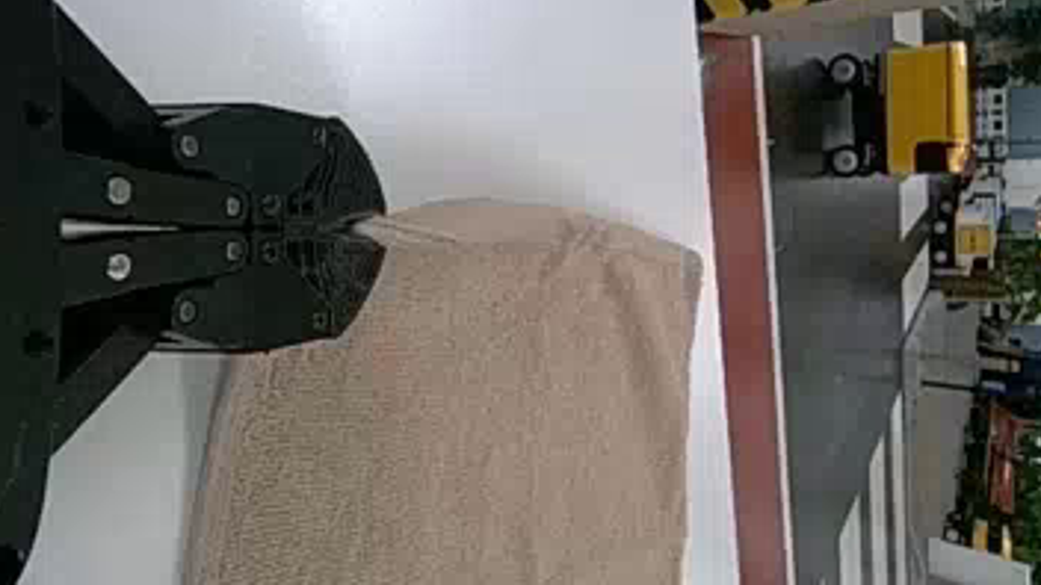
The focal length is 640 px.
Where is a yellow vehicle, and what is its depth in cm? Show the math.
Location: (909, 90)
Opposite edges: (894, 51), (901, 175)
Size in the image = sqrt((901 - 894)^2 + (175 - 51)^2) = 124 px
True size ≈ 70.5 cm
Distance from the camera = focal length * true size / size in the image = 640 * 70.5 / 124 = 363.9 cm
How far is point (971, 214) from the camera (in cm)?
789.6
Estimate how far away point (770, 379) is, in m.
3.057
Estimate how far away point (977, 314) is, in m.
8.350
